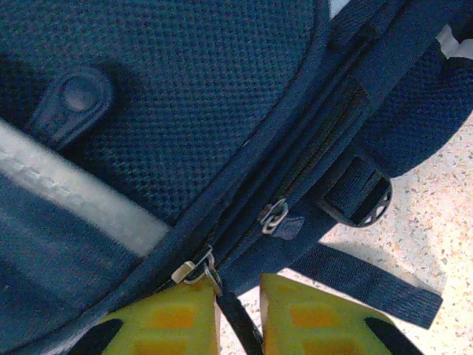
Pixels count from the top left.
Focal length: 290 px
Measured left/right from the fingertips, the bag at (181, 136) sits 18 mm left.
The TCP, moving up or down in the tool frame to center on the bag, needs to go 46 mm up.
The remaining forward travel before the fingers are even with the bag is 14 mm.
